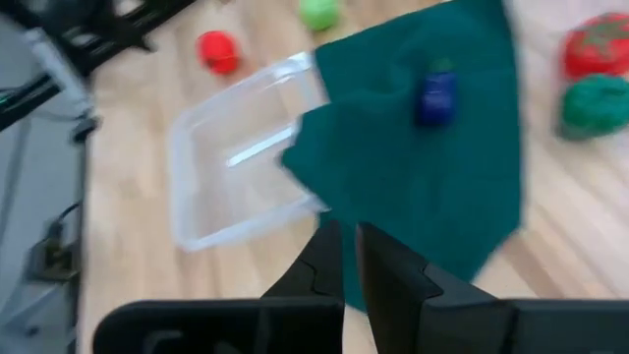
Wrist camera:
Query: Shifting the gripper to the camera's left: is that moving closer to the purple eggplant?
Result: no
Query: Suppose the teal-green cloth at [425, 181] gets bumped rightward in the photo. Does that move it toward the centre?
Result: no
